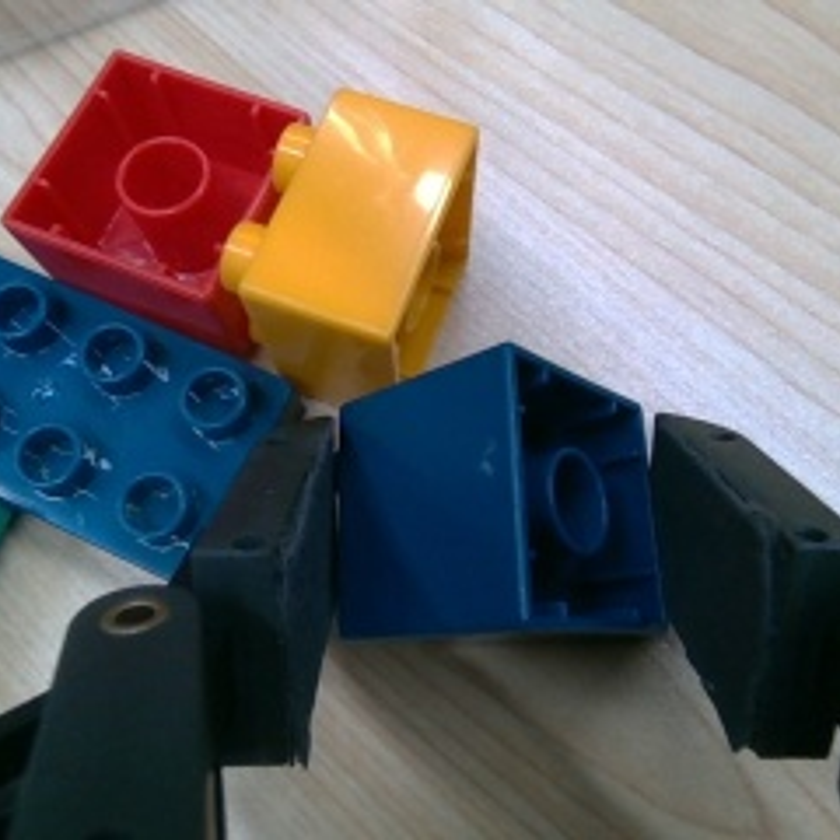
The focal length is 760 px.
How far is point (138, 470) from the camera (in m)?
0.10
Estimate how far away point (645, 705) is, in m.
0.10
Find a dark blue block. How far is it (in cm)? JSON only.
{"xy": [498, 495], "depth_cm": 7.3}
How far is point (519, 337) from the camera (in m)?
0.12
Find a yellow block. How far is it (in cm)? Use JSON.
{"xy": [369, 229], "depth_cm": 9.1}
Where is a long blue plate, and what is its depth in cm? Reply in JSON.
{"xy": [40, 400], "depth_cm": 10.7}
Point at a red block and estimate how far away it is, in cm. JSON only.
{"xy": [148, 190], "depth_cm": 10.8}
